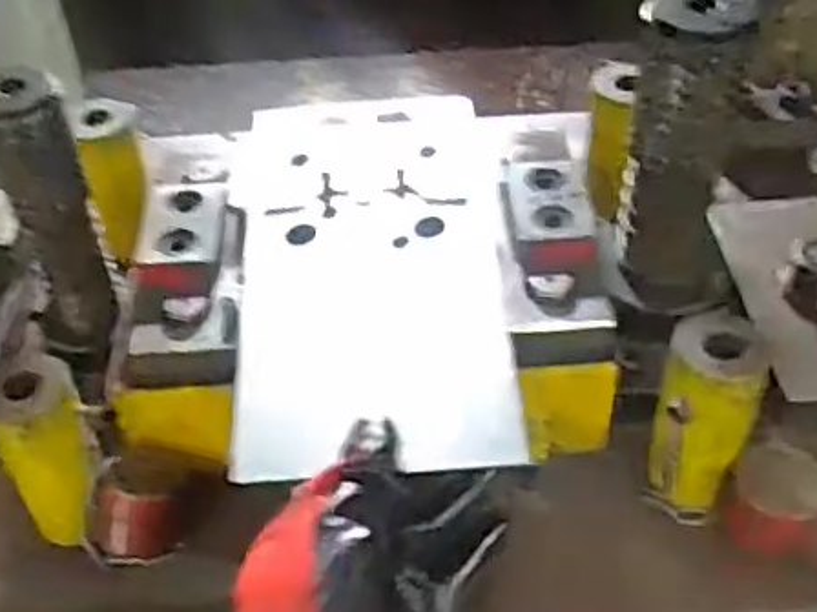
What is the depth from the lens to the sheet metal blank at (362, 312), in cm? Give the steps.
Opposite edges: (408, 97), (408, 472)
True size parallel to the image plane: about 18.4 cm
Size in the image = 472 - 97 = 375 px
Focal length: about 1040 px
Depth = focal length * true size / size in the image = 1040 * 18.4 / 375 = 51.0 cm
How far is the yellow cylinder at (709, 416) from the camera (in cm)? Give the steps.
Opposite edges: (734, 314), (678, 522)
True size parallel to the image plane: about 9.8 cm
Size in the image = sqrt((734 - 678)^2 + (522 - 314)^2) = 215 px
Depth = focal length * true size / size in the image = 1040 * 9.8 / 215 = 47.4 cm
